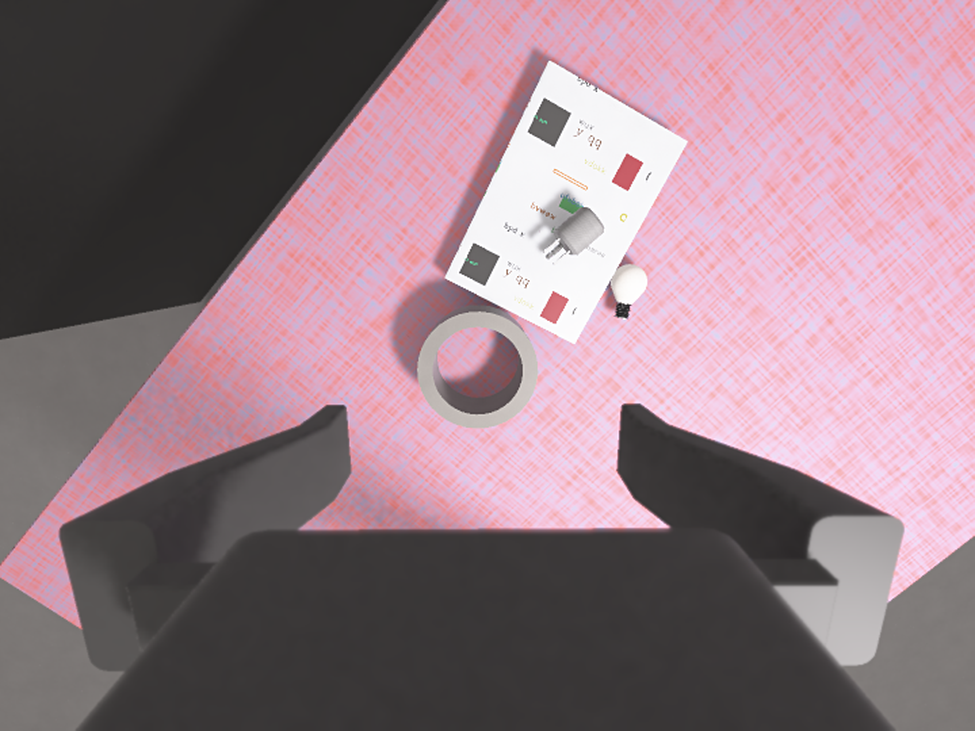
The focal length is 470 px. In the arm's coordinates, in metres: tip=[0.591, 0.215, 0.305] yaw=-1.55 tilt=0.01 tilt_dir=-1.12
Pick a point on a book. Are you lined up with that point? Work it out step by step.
Book: at (547, 186)
Spot straight below the gripper: (481, 316)
Error right in the picture ~ 0.055 m
Error up in the picture ~ 0.104 m
Picture right, in the arm's axes = (cos(yaw), sin(yaw)) = (cos(-1.55), sin(-1.55)) = (0.021, -1.000)
Picture up, in the arm's axes = (-sin(yaw), cos(yaw)) = (1.000, 0.021)
Move = error right * picture right + error up * picture up = 0.055 * (0.021, -1.000) + 0.104 * (1.000, 0.021) = (0.105, -0.053) m
Goal = tip + move = (0.591, 0.215) + (0.105, -0.053) = (0.696, 0.162) m
Distance to move = sqrt(0.105**2 + (-0.053)**2) = 0.118 m
Lined up (within 0.02 m)? 0.118 >= 0.02, so no
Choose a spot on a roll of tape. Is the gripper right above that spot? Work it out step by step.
Roll of tape: at (471, 405)
Spot straight below the gripper: (481, 316)
Error right in the picture ~ -0.009 m
Error up in the picture ~ -0.084 m
Picture right, in the arm's axes = (cos(yaw), sin(yaw)) = (cos(-1.55), sin(-1.55)) = (0.021, -1.000)
Picture up, in the arm's axes = (-sin(yaw), cos(yaw)) = (1.000, 0.021)
Move = error right * picture right + error up * picture up = -0.009 * (0.021, -1.000) + (-0.084) * (1.000, 0.021) = (-0.084, 0.007) m
Goal = tip + move = (0.591, 0.215) + (-0.084, 0.007) = (0.507, 0.222) m
Distance to move = sqrt((-0.084)**2 + 0.007**2) = 0.084 m
Lined up (within 0.02 m)? 0.084 >= 0.02, so no
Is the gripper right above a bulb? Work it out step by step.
Bulb: at (627, 287)
Spot straight below the gripper: (481, 316)
Error right in the picture ~ 0.124 m
Error up in the picture ~ 0.022 m
Picture right, in the arm's axes = (cos(yaw), sin(yaw)) = (cos(-1.55), sin(-1.55)) = (0.021, -1.000)
Picture up, in the arm's axes = (-sin(yaw), cos(yaw)) = (1.000, 0.021)
Move = error right * picture right + error up * picture up = 0.124 * (0.021, -1.000) + 0.022 * (1.000, 0.021) = (0.025, -0.124) m
Goal = tip + move = (0.591, 0.215) + (0.025, -0.124) = (0.616, 0.091) m
Distance to move = sqrt(0.025**2 + (-0.124)**2) = 0.126 m
Lined up (within 0.02 m)? 0.126 >= 0.02, so no
